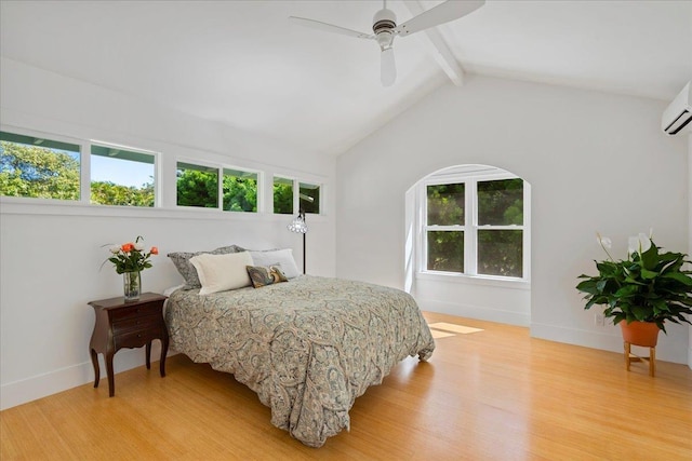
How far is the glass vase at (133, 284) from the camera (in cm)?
283.2
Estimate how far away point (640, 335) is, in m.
2.910
